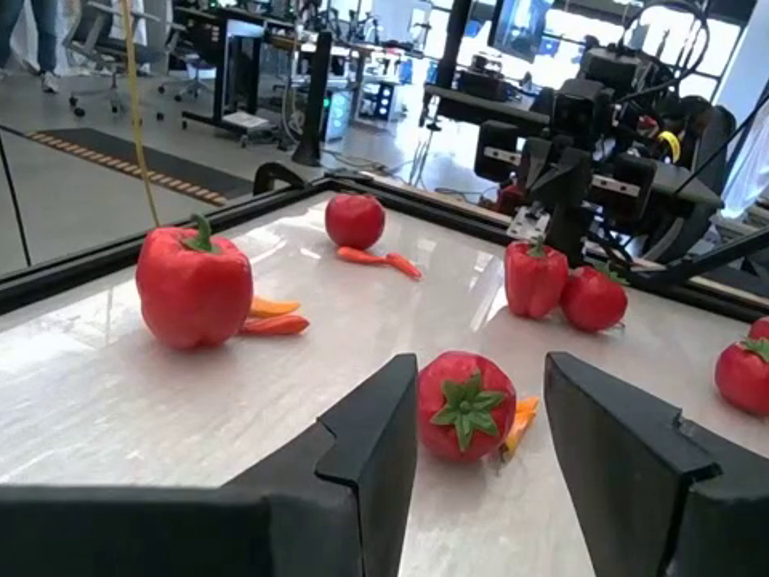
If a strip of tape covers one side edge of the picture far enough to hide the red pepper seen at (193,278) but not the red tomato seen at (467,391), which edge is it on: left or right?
left
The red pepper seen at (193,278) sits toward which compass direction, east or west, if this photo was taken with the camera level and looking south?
east
